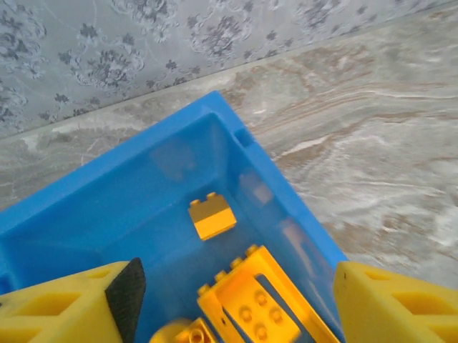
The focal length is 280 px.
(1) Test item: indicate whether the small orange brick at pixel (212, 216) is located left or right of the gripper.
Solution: left
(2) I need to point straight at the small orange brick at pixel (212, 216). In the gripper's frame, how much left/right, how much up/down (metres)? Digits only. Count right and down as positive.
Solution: [-0.019, 0.058]
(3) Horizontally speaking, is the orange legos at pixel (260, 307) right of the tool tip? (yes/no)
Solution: Yes
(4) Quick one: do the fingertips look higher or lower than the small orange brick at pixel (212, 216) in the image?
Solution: Lower
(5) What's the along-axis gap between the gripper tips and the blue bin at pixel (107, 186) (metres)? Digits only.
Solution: 0.075
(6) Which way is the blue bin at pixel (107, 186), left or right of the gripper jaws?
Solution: left
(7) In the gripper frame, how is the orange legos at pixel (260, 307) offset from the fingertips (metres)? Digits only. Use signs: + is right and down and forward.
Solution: [0.019, 0.111, 0.077]
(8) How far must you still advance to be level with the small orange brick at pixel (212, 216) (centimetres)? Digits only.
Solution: 11.9
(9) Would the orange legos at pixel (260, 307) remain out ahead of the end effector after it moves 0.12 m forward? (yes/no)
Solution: No
